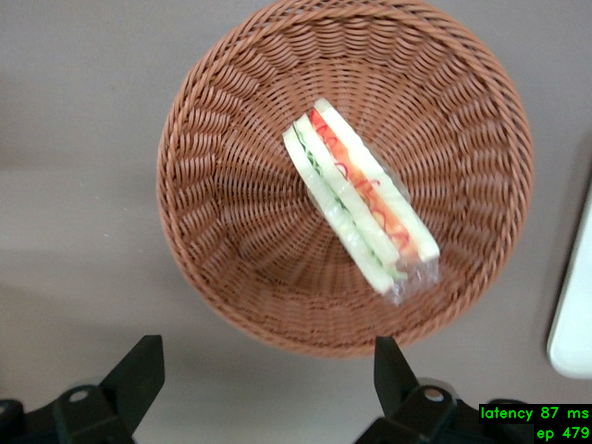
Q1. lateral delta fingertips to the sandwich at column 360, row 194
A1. right: 5.4 cm

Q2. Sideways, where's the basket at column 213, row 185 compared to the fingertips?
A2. left: 6.4 cm

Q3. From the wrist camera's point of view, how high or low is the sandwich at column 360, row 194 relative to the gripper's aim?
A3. up: 6.0 cm

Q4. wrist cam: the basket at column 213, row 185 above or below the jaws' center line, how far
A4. up: 6.2 cm

